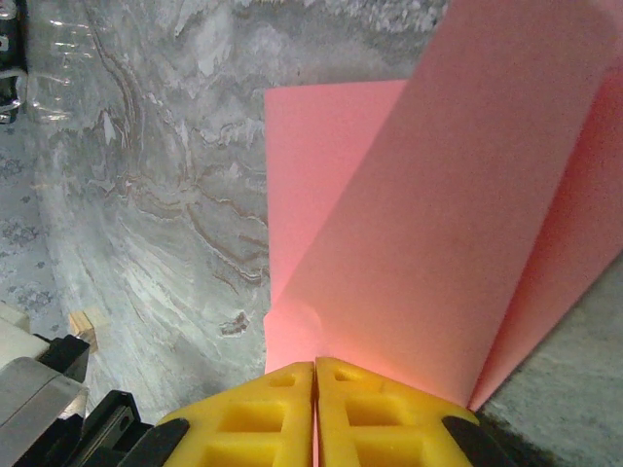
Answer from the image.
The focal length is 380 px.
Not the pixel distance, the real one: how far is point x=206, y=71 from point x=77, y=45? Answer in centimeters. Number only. 17.6
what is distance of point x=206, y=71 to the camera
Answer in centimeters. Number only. 11.7
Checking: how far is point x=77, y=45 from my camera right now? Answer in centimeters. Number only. 23.4
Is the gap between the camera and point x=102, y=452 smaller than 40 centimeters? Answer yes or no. Yes.
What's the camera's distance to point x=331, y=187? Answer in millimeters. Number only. 82
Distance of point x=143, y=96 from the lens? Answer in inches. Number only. 6.4
